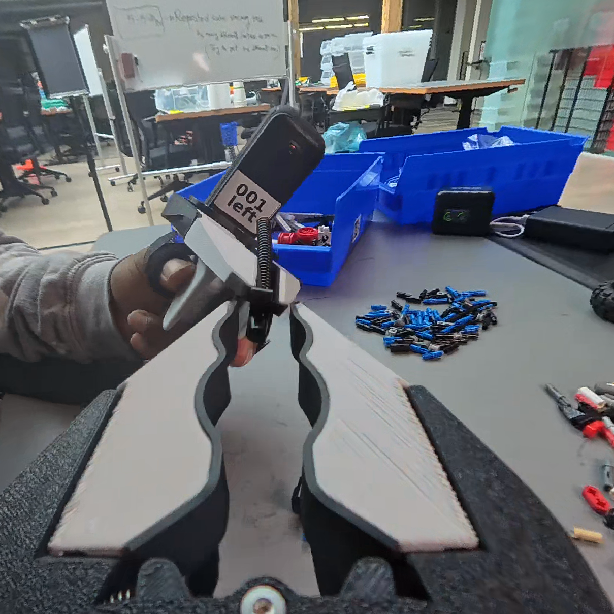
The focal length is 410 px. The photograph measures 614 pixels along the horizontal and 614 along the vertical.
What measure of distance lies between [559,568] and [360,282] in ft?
1.463

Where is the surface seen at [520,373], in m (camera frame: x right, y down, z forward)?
(0.166, 0.055, 0.337)

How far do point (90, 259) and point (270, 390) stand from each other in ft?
0.579

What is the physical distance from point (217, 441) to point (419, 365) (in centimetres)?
29.5

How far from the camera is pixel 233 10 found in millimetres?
2208

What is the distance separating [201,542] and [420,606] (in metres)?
0.037

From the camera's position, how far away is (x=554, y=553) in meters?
0.063

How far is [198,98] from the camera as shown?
2835 millimetres

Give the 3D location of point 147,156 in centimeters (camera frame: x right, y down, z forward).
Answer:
(-125.2, -114.4, 318.8)

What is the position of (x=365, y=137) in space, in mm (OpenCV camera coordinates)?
(381, -1154, 3043)

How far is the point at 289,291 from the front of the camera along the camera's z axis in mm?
185

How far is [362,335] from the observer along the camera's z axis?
39.4cm

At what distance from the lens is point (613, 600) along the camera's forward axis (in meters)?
0.186

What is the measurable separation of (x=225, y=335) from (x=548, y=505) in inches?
8.58

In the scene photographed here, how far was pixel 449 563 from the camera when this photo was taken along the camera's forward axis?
0.060 metres

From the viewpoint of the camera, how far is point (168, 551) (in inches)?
2.38

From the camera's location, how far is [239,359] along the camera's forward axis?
225 mm
